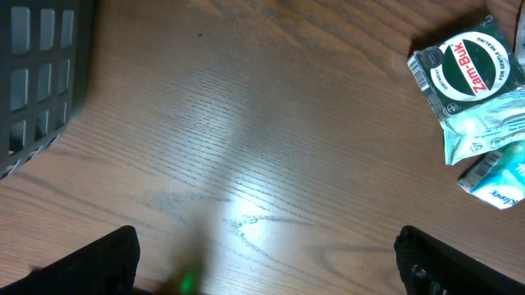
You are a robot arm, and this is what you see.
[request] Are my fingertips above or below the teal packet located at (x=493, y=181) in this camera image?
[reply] below
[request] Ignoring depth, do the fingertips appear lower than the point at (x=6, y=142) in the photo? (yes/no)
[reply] yes
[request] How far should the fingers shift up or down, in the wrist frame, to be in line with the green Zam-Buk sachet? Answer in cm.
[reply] up by 3.5 centimeters
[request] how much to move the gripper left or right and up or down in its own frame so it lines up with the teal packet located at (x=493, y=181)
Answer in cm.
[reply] right by 22.5 centimeters / down by 7.1 centimeters
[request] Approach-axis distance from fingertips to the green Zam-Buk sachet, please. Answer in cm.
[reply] 14.9 centimeters
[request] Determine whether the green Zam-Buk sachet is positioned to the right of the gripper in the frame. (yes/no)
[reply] yes
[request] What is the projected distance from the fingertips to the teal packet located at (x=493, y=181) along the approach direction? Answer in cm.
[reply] 14.7 centimeters
